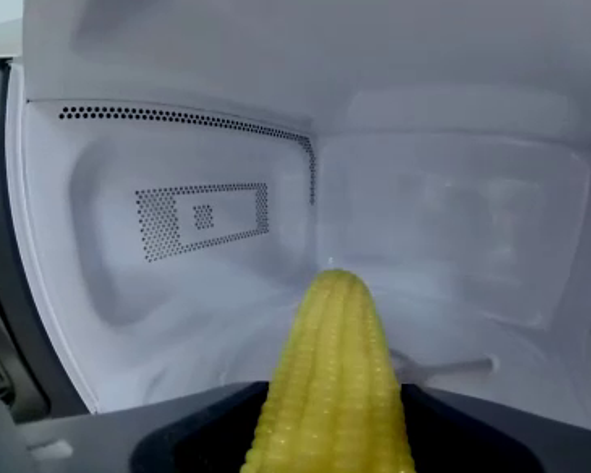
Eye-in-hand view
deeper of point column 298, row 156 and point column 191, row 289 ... point column 298, row 156
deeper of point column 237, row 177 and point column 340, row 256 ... point column 340, row 256
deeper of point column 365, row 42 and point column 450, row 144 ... point column 450, row 144
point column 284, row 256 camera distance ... 30.2 cm
